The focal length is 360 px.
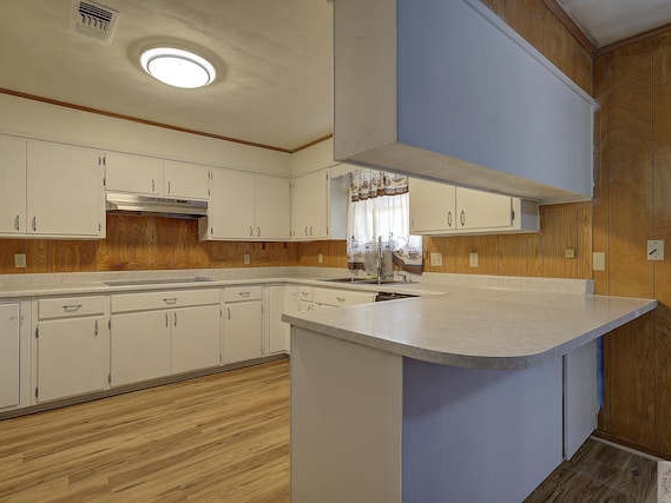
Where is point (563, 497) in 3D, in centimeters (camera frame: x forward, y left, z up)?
(179, -112, -121)

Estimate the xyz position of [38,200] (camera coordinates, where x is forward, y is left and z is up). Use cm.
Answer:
(284, 240, 41)

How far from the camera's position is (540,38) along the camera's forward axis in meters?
1.81

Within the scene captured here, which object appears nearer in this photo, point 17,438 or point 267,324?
point 17,438

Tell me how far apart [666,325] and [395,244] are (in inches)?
79.4

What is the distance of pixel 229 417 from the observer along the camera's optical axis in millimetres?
2571

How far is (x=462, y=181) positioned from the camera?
5.92 ft

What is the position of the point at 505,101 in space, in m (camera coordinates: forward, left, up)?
(1.54, -0.72, 0.63)

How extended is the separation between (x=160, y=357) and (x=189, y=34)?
2.57 m

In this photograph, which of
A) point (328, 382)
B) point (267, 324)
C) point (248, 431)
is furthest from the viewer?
point (267, 324)

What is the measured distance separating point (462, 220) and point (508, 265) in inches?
19.7

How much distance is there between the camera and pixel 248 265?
4376 millimetres

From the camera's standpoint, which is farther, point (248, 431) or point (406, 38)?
point (248, 431)

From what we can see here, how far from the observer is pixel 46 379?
2.64 m

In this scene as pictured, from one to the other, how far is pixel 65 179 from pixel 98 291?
995 mm

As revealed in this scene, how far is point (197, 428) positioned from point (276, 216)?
2496mm

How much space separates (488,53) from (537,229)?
1.46m

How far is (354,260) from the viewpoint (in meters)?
3.98

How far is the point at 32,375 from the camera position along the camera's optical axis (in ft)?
8.48

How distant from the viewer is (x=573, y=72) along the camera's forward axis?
2.13 metres

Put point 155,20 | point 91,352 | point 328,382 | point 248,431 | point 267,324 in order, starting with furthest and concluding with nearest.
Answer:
1. point 267,324
2. point 91,352
3. point 248,431
4. point 155,20
5. point 328,382

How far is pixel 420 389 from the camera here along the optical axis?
1.15 m

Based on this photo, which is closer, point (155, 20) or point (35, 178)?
point (155, 20)
